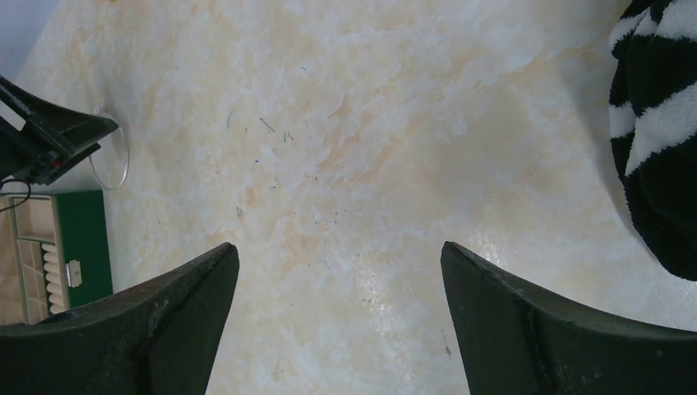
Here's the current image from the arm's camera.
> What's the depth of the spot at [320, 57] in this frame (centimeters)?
31.3 cm
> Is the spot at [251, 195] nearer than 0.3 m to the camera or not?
No
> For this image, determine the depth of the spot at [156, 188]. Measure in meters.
0.460 m
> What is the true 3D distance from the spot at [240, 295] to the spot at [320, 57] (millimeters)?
267 mm
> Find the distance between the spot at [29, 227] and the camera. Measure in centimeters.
57.4 cm
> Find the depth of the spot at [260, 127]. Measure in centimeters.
35.7 cm
